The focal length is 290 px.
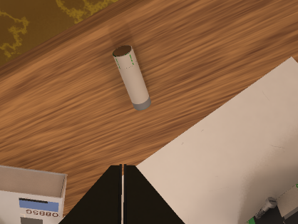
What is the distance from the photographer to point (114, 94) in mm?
234

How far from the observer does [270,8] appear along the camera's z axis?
19.3 cm

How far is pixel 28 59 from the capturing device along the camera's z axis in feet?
0.719

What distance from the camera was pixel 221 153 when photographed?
286 mm

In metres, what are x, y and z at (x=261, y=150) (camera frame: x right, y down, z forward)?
(0.104, 0.036, 0.285)

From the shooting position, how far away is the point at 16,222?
30.8 centimetres

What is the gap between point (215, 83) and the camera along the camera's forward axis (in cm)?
23.1

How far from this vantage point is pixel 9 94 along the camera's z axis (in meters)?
0.229

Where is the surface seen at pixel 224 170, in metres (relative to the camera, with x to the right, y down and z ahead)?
(0.075, 0.058, 0.303)

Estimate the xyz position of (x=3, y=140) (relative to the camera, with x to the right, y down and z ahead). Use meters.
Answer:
(-0.136, 0.026, 0.264)

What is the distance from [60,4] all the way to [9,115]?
0.733 meters

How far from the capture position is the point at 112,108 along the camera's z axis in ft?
0.800

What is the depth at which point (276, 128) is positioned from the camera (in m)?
0.265
